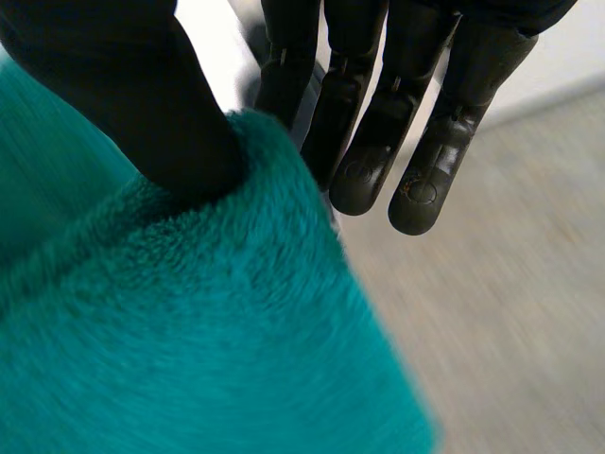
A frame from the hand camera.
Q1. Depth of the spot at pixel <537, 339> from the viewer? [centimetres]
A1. 58.0 centimetres

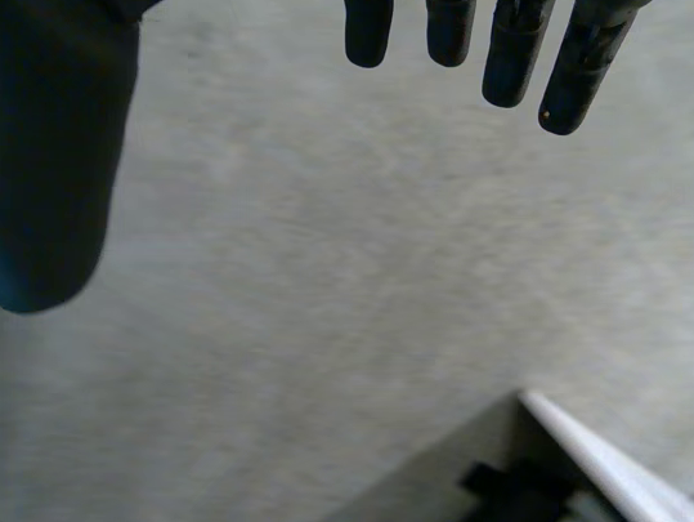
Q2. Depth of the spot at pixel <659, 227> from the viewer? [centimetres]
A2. 101.5 centimetres

